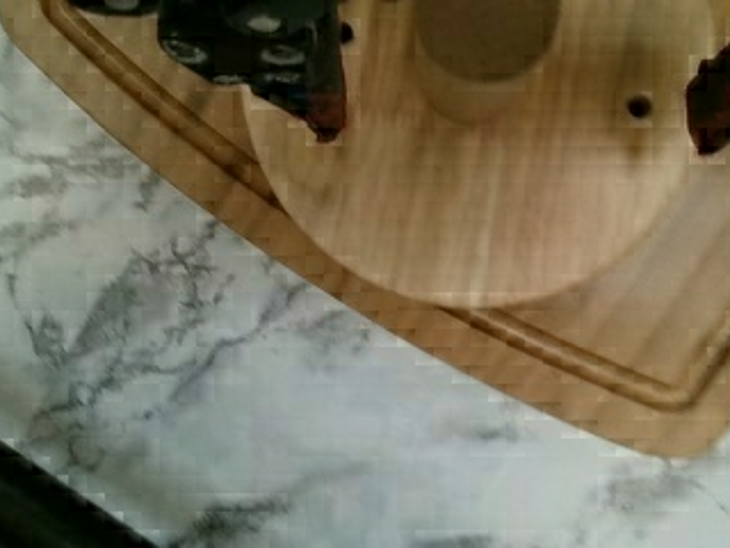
> From where this photo was taken, how far away is the spot at pixel column 297, row 263?
24.8 centimetres
> Find which of the spot at pixel column 363, row 309 and the spot at pixel column 464, row 144 lies farther from the camera.
The spot at pixel column 363, row 309
> What distance is the spot at pixel column 318, row 437 from the camera at?
27.2 centimetres
> Let me check the distance from the spot at pixel column 71, row 482 to the spot at pixel column 363, row 309.
14.2 centimetres
> Tell me how far it is between the spot at pixel column 724, row 37 and the spot at pixel column 297, row 263.
15.9 centimetres
